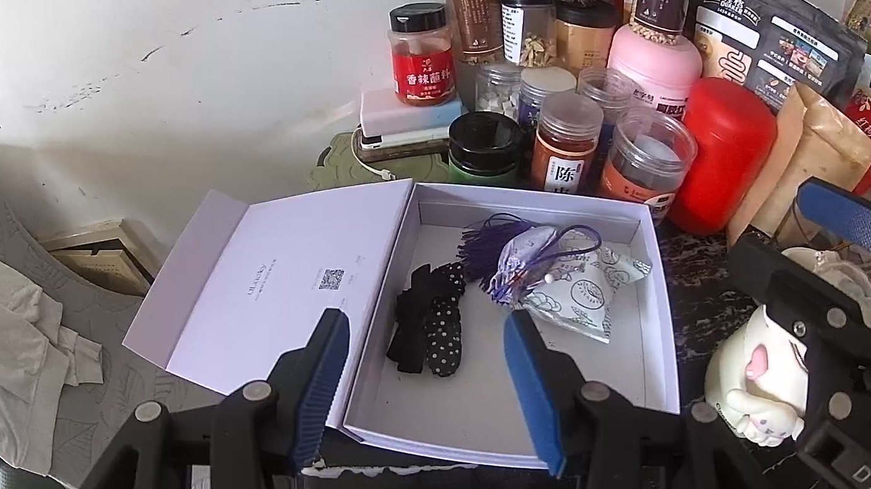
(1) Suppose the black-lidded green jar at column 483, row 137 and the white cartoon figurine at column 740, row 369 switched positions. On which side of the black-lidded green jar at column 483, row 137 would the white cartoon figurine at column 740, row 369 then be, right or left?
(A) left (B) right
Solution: A
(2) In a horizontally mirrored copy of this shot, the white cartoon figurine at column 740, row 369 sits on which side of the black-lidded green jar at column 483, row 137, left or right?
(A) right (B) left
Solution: B
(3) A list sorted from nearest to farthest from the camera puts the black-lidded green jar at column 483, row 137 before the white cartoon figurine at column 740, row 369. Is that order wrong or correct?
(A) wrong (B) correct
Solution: A
